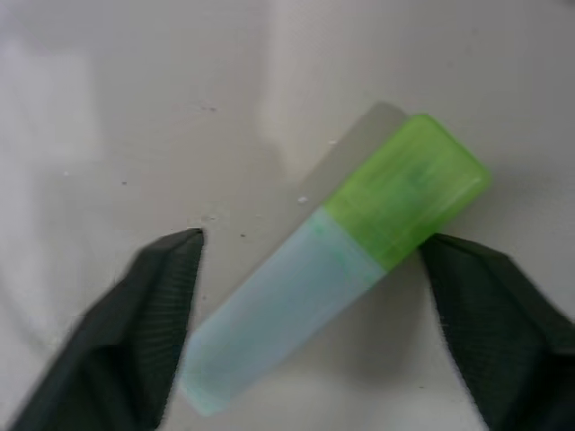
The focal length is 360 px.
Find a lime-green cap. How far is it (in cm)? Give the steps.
Location: (422, 177)
Edge pixels: (356, 241), (458, 143)
Apparent size = √((458 − 356)² + (241 − 143)²) = 141 px
Actual size ≈ 3.3 cm
Depth = focal length × actual size ÷ apparent size = 360 × 3.3 ÷ 141 = 8.4 cm
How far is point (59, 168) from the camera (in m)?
0.132
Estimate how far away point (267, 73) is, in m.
0.106
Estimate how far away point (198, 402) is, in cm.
11.5
